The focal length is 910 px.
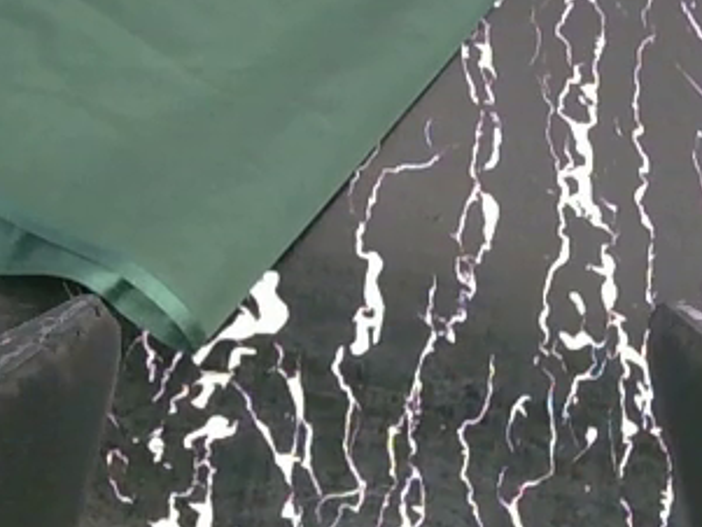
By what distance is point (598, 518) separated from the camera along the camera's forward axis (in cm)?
43.1

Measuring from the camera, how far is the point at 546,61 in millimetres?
520

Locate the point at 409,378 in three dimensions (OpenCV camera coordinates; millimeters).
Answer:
(28, 54, 436)

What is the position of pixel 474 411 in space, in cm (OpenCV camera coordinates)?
(5.9, 7.0, 43.7)

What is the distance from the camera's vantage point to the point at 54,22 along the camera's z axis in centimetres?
46.2

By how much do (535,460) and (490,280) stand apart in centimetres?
9.1

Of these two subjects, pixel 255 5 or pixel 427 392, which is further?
pixel 255 5

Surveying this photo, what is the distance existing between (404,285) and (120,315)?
13.5 cm

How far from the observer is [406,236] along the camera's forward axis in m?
0.46

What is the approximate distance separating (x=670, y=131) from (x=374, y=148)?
182 millimetres

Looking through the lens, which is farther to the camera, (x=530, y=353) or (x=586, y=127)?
(x=586, y=127)

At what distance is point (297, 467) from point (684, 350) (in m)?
0.30

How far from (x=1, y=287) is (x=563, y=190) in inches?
11.28

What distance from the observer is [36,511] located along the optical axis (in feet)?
0.39

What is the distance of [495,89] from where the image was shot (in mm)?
505

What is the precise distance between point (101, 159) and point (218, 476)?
0.525 feet

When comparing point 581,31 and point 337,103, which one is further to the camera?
point 581,31

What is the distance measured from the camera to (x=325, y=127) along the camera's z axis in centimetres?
47.2

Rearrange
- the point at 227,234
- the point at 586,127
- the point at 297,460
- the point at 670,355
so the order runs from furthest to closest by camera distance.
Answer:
the point at 586,127, the point at 227,234, the point at 297,460, the point at 670,355

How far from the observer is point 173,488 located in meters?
0.40

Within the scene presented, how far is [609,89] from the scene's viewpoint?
1.714 feet

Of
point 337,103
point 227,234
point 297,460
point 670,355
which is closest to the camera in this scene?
point 670,355

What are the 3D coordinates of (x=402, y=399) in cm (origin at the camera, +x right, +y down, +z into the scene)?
(2.5, 6.4, 43.1)
